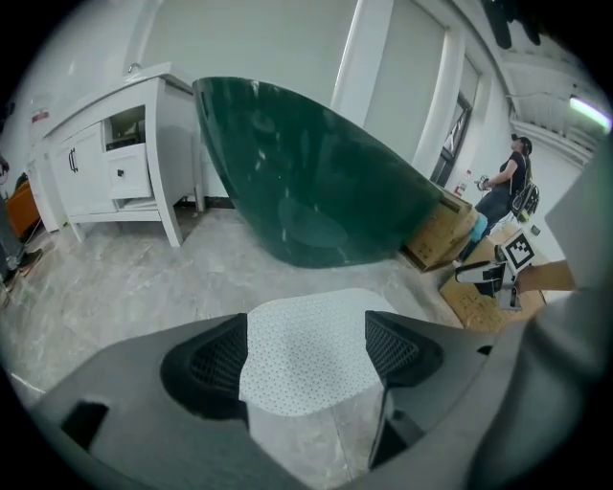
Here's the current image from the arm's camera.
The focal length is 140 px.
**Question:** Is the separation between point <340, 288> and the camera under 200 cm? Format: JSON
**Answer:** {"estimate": true}

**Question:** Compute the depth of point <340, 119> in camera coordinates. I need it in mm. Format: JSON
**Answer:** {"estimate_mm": 253}

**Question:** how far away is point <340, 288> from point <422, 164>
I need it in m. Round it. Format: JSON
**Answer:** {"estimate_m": 1.52}

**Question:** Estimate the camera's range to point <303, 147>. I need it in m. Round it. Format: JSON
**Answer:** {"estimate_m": 0.29}

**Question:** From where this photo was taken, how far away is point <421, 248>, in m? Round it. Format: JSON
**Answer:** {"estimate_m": 0.85}

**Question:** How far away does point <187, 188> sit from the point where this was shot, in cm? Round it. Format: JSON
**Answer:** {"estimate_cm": 70}

